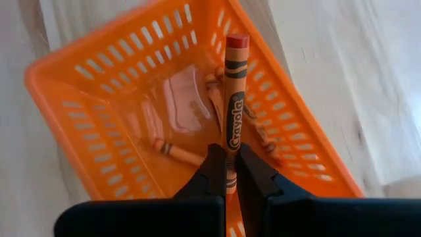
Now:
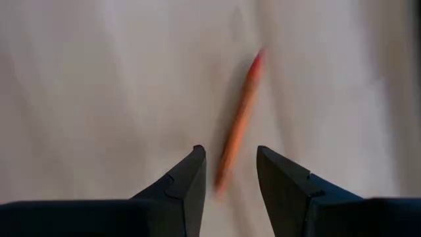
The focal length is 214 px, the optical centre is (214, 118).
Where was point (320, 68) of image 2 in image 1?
out of view
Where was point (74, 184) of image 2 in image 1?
[392, 74]
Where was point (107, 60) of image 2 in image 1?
out of view
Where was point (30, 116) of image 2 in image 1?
[360, 21]
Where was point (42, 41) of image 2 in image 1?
out of view
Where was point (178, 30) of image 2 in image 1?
out of view
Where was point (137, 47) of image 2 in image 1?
out of view
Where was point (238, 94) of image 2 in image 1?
out of view
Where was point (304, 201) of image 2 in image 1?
on the gripper
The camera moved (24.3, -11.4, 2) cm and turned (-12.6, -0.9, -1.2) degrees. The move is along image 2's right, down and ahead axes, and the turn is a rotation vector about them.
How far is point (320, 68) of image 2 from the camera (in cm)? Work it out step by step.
Match in image 1: out of view, so can't triangulate
Depth by eye ≈ 13.3 cm
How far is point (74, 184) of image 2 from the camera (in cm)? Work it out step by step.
Match in image 1: (392, 74)
Lens distortion: small
Corrected for the turn = (392, 74) rotated by (12.6, 0.9, 1.2) degrees = (413, 25)
Parallax in x = 413 - 74 = 339 px
Pixels from centre = 413 - 214 = 199 px
Depth = (focal length * move right - pixels from centre * move ahead) / parallax = (214 * 24.3 - 199 * 2) / 339 = (5200.2 - 398) / 339 = 4802.2 / 339 = 14.2 cm
